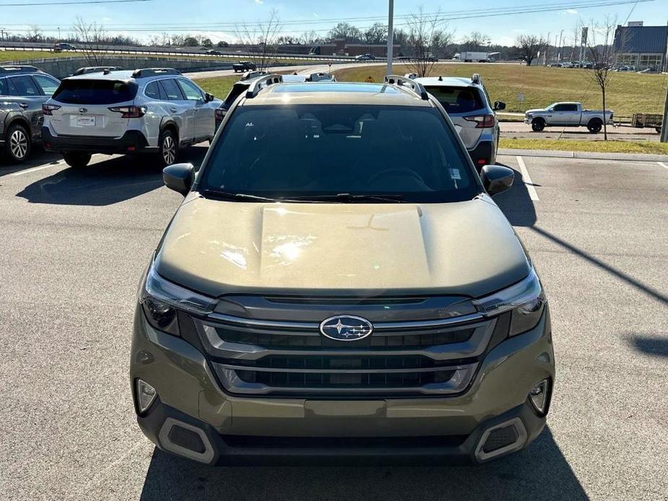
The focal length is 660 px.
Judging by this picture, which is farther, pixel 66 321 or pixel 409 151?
pixel 66 321

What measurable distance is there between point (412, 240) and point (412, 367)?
2.26ft

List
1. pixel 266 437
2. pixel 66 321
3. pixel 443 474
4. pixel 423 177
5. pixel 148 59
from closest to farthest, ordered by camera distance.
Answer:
pixel 266 437 → pixel 443 474 → pixel 423 177 → pixel 66 321 → pixel 148 59

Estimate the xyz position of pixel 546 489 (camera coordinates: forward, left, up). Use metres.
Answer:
(3.06, -0.99, -1.12)

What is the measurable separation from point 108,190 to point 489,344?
8.60m

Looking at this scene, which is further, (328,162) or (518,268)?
(328,162)

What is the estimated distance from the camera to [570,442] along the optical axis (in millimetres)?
3445

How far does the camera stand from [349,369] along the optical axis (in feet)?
8.36

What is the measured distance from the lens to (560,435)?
11.5ft

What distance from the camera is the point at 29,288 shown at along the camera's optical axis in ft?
18.9

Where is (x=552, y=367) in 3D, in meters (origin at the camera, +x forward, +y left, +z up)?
(2.77, -0.92, -0.50)

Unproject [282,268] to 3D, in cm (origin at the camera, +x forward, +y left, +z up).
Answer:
(275, 22, -7)

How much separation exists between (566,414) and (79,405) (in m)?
2.79

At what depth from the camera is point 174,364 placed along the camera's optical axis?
2627mm

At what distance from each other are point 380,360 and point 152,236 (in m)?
5.46

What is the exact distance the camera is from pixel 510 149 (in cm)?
1523

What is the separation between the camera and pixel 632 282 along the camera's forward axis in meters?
6.11

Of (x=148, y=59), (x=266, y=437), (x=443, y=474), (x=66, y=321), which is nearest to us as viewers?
(x=266, y=437)

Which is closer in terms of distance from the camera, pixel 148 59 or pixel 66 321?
pixel 66 321

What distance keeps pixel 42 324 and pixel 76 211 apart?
4119mm

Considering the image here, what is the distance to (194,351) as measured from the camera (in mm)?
2602

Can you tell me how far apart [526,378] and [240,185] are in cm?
198

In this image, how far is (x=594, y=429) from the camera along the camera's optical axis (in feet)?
11.7
